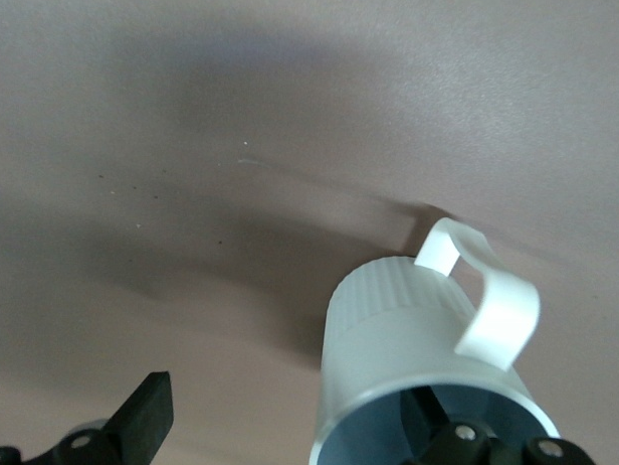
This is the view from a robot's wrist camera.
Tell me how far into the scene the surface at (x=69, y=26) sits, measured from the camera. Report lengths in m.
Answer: around 0.174 m
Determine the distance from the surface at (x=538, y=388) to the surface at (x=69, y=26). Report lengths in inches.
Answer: around 12.0 in
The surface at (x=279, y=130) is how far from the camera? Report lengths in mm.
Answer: around 183 mm
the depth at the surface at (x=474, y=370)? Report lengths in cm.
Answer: around 11.9 cm
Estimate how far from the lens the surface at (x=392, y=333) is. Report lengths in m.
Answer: around 0.141 m
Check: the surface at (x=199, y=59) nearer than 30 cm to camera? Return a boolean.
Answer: true
